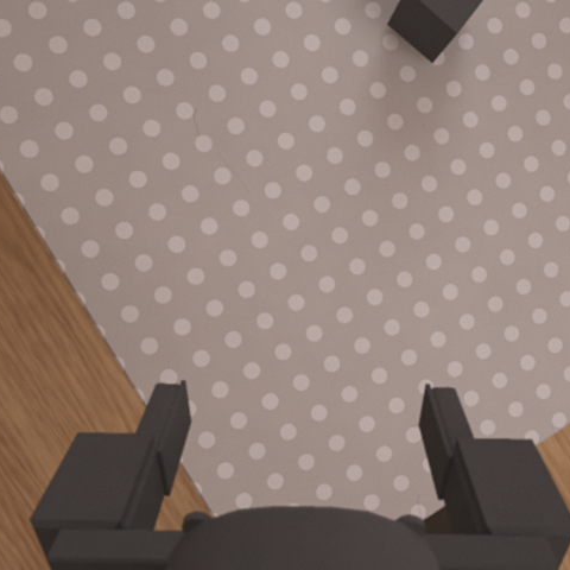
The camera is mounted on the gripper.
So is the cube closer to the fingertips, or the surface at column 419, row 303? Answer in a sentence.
The surface at column 419, row 303 is the closer one.

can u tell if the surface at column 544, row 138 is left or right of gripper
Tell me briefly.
Should be right.

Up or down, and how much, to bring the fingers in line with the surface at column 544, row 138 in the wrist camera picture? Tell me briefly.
3.0 centimeters up relative to the gripper axis.

